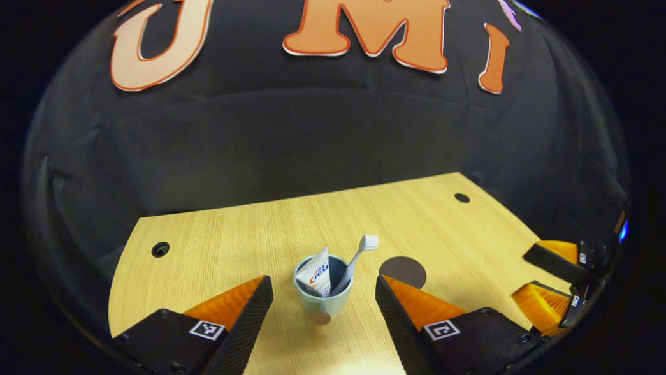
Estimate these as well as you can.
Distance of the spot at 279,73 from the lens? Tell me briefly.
Depth: 330mm.
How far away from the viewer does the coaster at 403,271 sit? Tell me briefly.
It's roughly 370mm from the lens.
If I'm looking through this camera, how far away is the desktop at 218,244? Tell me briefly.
I'd estimate 417mm.
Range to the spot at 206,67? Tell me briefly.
Depth: 270mm.
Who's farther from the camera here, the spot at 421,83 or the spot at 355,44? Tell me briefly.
I'd go with the spot at 421,83.
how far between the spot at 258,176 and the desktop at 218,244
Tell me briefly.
~219mm
